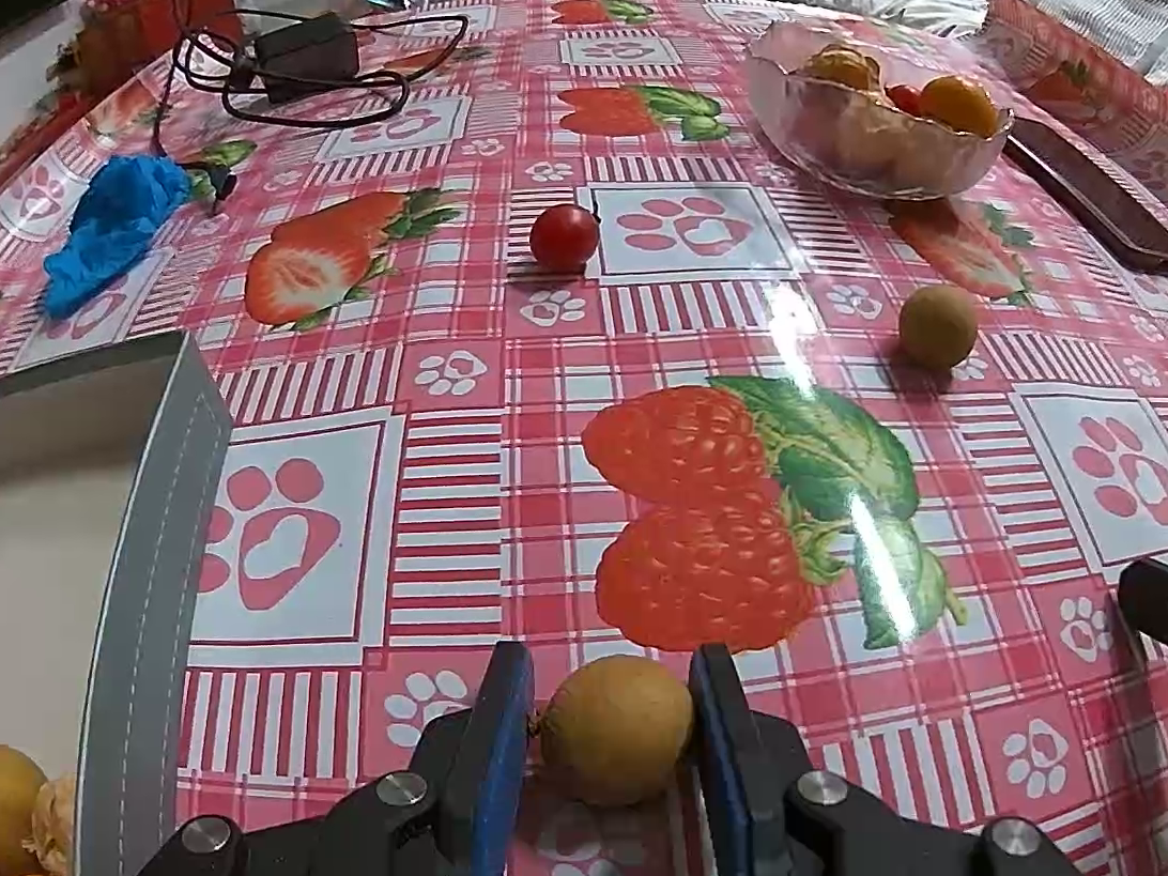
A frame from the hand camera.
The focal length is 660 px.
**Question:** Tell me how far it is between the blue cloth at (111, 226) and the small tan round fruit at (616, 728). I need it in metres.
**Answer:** 0.319 m.

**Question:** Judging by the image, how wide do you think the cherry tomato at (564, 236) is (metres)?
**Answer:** 0.021 m.

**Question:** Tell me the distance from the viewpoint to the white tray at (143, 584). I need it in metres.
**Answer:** 0.110 m.

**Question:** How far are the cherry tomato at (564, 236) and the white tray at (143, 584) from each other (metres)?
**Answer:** 0.152 m.

